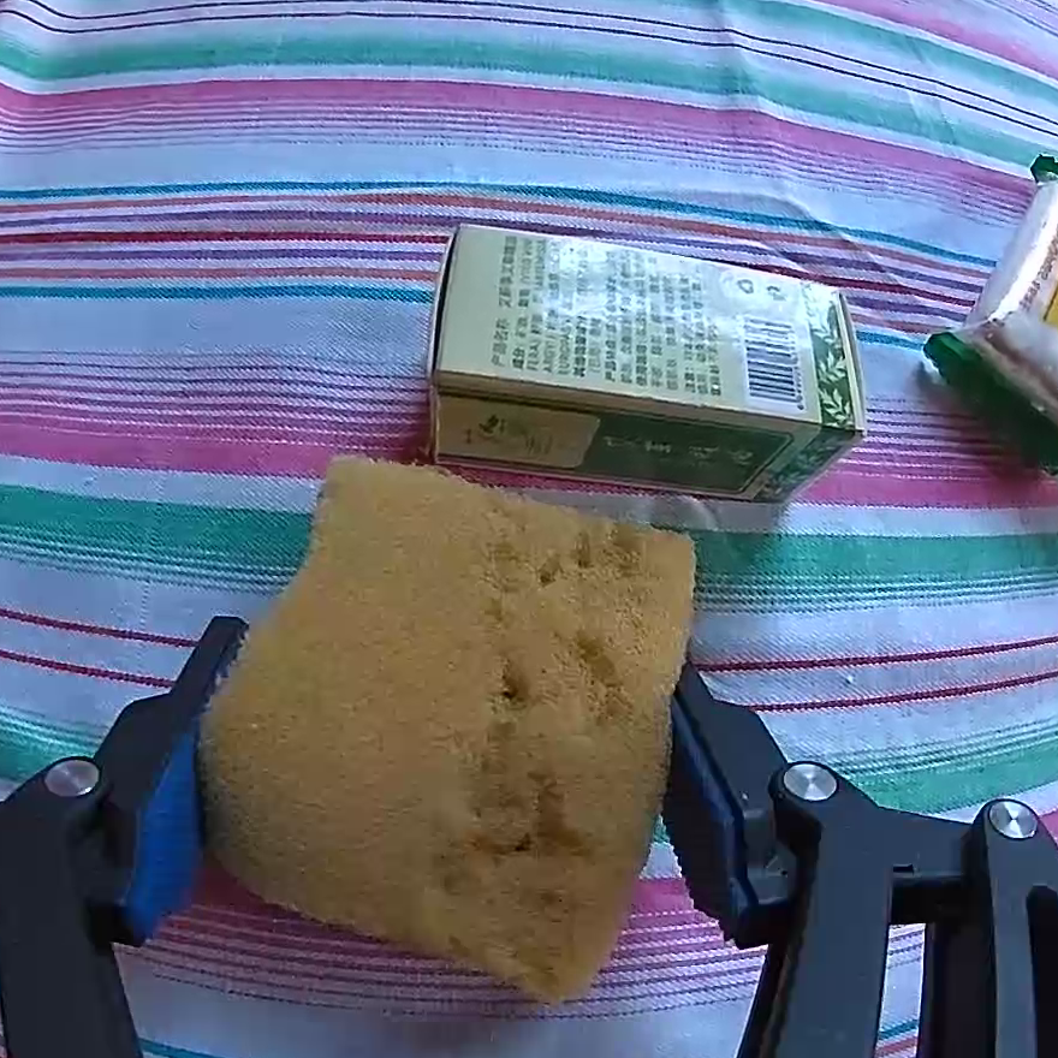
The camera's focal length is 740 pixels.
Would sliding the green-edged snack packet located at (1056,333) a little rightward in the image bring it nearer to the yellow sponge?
no
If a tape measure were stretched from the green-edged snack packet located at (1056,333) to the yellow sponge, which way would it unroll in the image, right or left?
left
